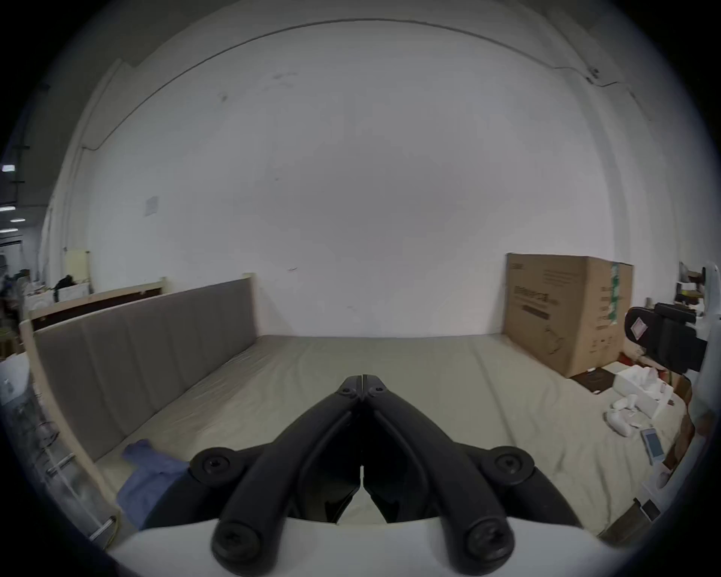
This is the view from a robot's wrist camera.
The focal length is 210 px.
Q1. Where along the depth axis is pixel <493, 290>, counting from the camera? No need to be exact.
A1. 1123 millimetres

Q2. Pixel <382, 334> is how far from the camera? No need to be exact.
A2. 1197 millimetres

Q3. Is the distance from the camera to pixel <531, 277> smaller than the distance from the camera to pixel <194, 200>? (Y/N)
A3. Y

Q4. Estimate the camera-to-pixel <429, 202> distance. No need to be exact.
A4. 1075 millimetres

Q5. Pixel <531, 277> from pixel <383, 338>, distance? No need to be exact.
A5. 873 millimetres

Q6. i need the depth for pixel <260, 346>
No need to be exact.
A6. 1035 millimetres

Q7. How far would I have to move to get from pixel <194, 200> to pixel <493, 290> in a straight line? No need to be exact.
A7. 2085 millimetres

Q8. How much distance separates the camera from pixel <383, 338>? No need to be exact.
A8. 1168 millimetres

